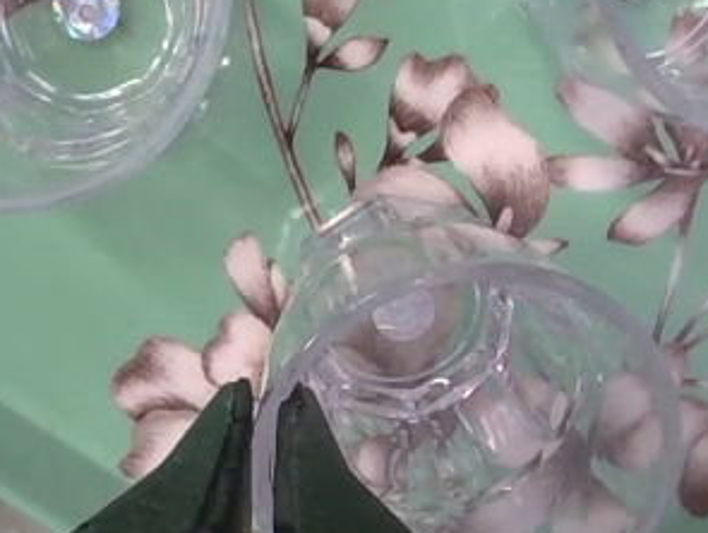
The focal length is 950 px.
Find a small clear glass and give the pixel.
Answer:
(498, 404)

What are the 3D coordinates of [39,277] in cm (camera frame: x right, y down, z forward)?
(-6.9, 0.2, 20.3)

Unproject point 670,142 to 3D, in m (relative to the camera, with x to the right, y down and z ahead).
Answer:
(0.068, -0.027, 0.208)

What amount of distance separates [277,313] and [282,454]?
0.10m

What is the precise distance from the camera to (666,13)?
0.20m

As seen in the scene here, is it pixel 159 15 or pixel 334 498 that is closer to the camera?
pixel 334 498

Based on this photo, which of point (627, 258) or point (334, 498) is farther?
point (627, 258)

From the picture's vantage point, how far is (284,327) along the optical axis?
208 millimetres

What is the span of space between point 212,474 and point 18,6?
5.11 inches

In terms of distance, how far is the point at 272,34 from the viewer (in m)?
0.20

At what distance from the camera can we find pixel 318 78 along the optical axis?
20.0 cm

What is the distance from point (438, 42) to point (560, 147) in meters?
0.04

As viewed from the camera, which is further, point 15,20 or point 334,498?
point 15,20

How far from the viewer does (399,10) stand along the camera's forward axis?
0.20m

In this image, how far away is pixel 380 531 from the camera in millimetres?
87

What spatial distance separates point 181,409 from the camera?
0.691 feet

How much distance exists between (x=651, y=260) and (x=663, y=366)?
0.080ft

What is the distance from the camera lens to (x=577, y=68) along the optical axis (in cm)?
20.4
